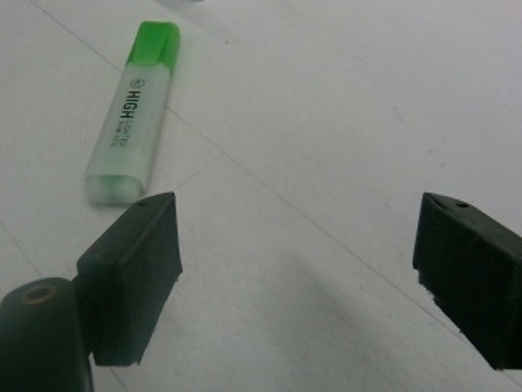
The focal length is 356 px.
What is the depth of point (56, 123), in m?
0.181
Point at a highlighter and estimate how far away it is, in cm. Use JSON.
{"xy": [133, 113], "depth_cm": 16.6}
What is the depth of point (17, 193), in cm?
15.8
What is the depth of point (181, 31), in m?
0.227
